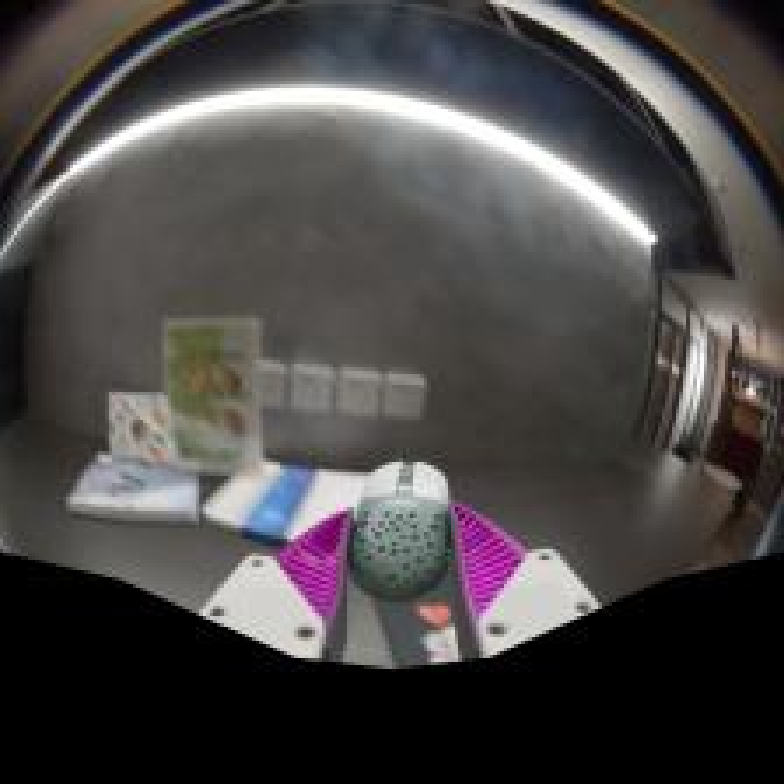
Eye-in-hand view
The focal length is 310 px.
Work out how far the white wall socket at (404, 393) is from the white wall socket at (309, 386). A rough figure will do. around 21 cm
